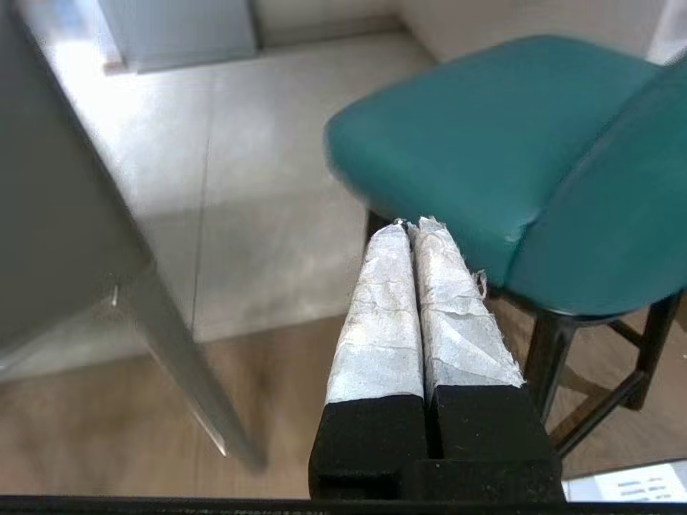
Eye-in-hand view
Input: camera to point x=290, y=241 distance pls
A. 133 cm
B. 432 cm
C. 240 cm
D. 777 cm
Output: A. 133 cm
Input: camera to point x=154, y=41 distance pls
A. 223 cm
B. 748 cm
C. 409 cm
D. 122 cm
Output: A. 223 cm
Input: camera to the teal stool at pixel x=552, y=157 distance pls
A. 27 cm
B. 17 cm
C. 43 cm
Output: C. 43 cm
